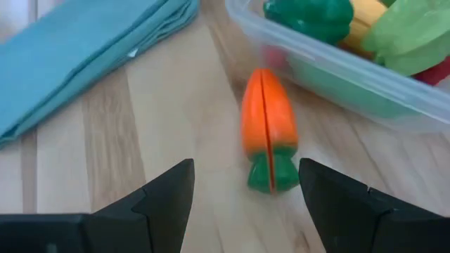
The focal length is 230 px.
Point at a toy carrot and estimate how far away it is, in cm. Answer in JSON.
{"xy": [268, 127], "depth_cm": 14.5}
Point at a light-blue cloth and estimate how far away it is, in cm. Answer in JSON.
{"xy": [81, 41], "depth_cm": 21.5}
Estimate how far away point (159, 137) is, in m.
0.189
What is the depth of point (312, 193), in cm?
9.2
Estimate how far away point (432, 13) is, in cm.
12.8
